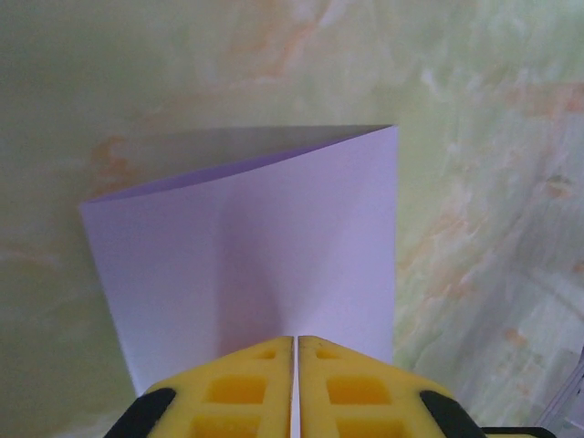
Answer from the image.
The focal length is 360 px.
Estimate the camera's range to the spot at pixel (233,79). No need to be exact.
3 inches
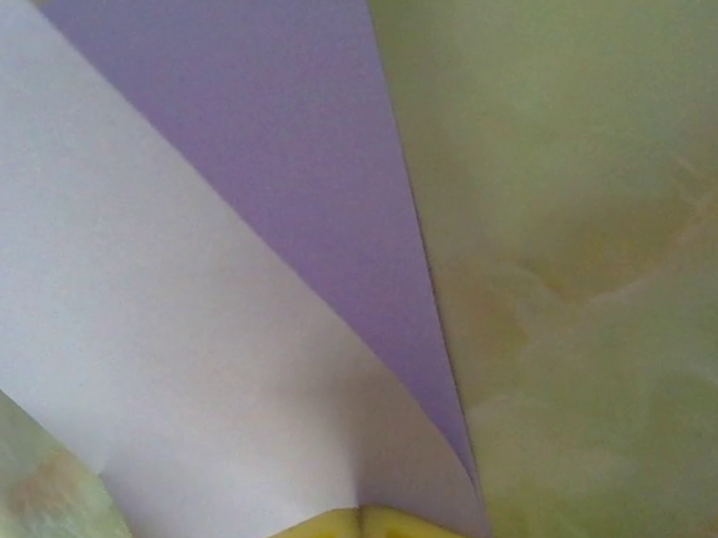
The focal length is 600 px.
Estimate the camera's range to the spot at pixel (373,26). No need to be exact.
3 inches
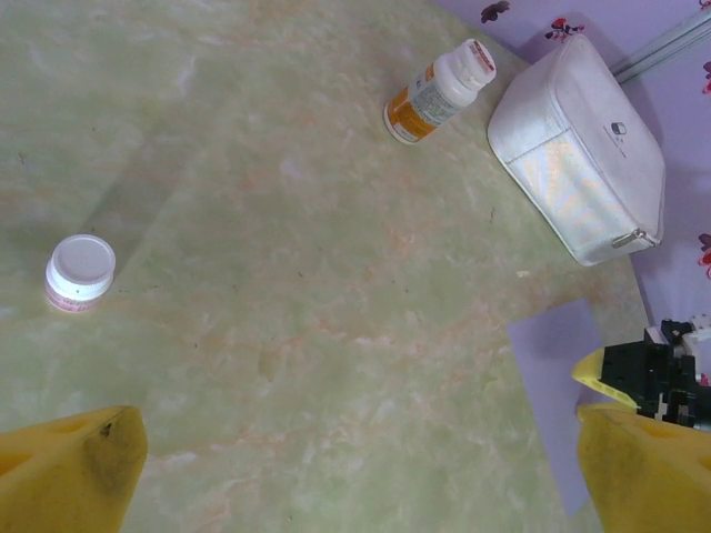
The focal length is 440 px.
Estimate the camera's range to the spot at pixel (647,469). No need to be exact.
3 inches
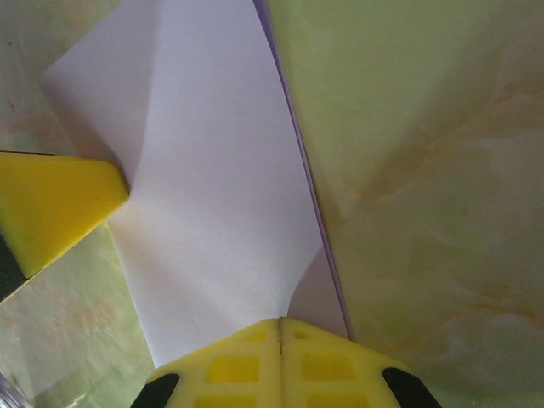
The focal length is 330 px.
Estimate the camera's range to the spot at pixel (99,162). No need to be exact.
4 inches
